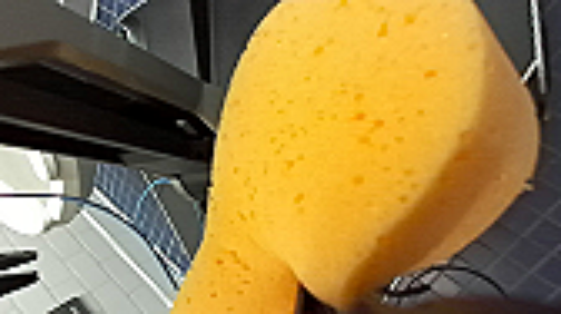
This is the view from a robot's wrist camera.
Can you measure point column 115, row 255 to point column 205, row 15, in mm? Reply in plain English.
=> Point column 115, row 255 and point column 205, row 15 are 932 millimetres apart.
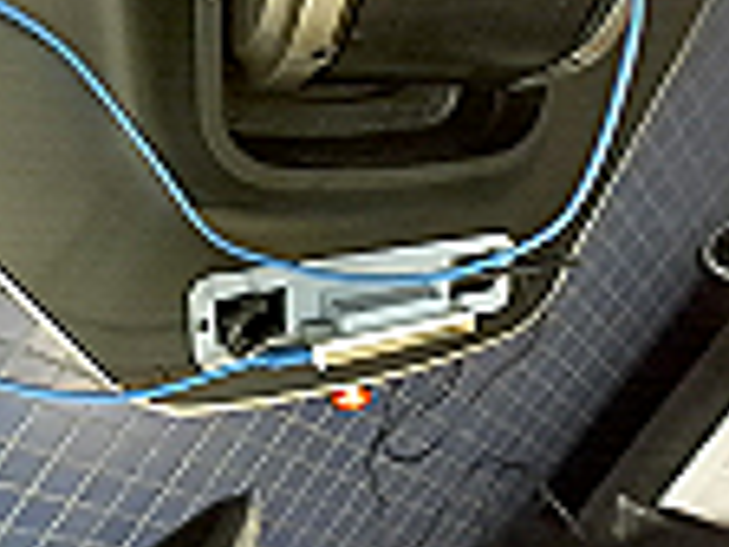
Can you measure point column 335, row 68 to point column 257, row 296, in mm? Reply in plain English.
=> Point column 335, row 68 and point column 257, row 296 are 128 millimetres apart.
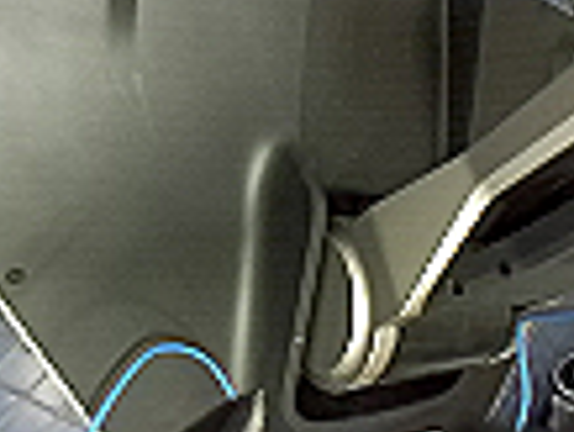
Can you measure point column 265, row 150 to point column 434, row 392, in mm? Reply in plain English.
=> Point column 265, row 150 and point column 434, row 392 are 281 millimetres apart.
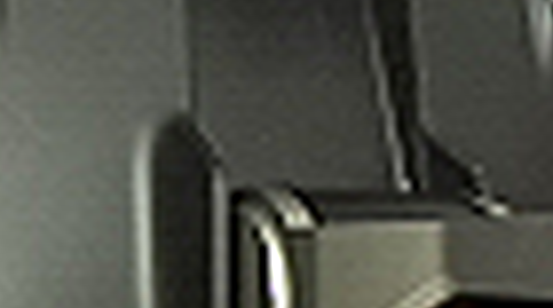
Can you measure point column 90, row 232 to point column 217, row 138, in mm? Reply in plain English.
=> Point column 90, row 232 and point column 217, row 138 are 134 millimetres apart.
